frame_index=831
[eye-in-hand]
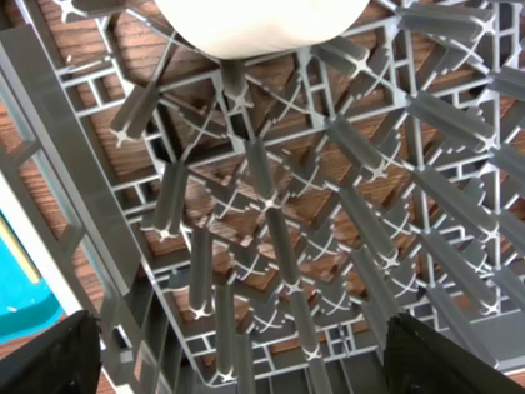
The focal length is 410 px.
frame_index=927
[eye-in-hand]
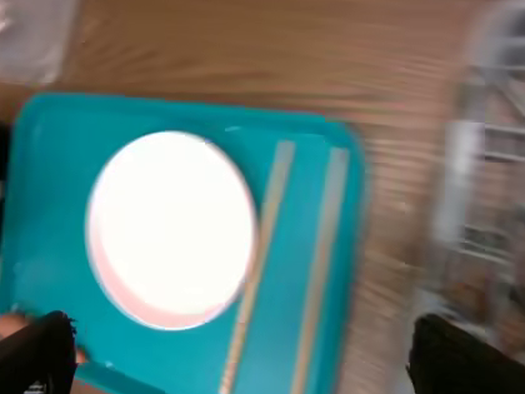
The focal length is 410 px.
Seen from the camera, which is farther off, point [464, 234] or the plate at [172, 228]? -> the plate at [172, 228]
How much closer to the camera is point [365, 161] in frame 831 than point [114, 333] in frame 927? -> 236 millimeters
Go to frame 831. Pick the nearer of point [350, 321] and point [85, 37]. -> point [85, 37]
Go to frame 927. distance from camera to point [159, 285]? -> 407 millimeters
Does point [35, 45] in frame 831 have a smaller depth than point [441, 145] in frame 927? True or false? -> true
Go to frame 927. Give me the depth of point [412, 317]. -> 324 millimeters
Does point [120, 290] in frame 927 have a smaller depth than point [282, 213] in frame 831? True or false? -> false
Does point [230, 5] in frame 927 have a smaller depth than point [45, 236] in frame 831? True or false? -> false
